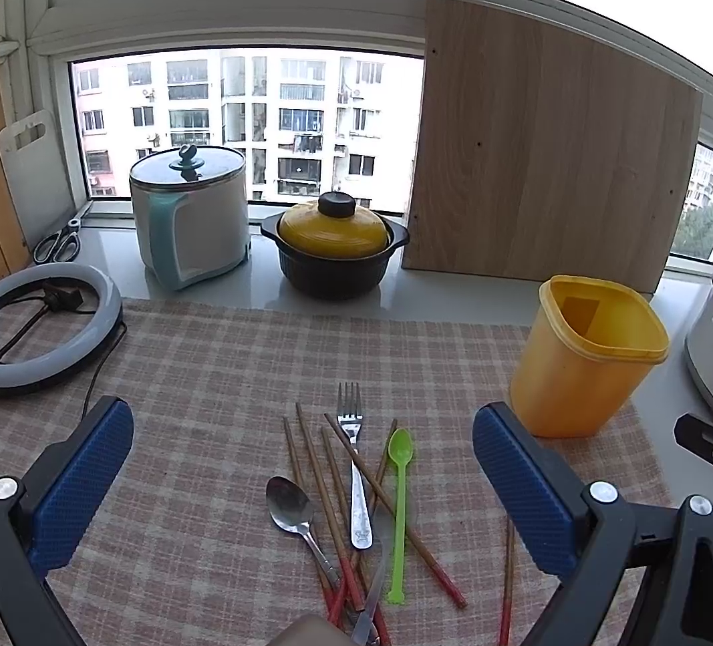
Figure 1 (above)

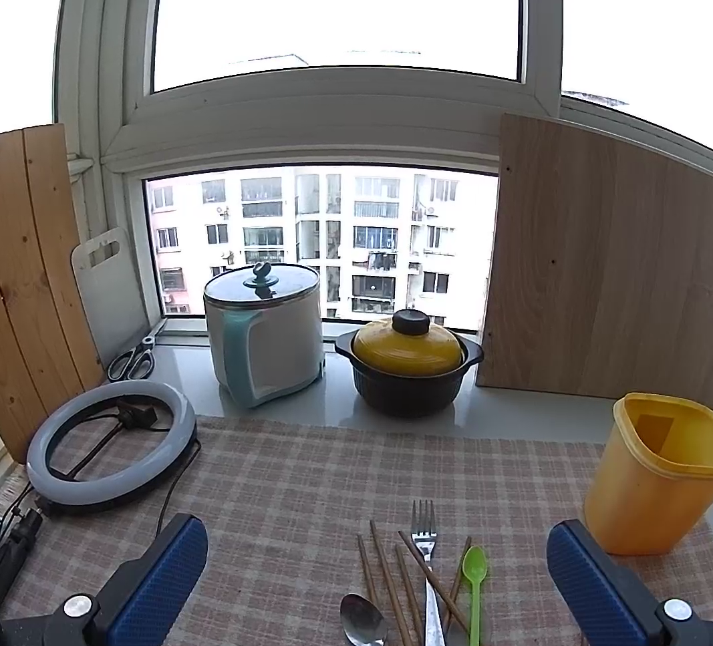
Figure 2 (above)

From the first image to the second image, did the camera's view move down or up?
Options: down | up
up
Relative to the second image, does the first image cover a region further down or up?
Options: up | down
down
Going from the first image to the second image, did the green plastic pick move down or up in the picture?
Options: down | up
down
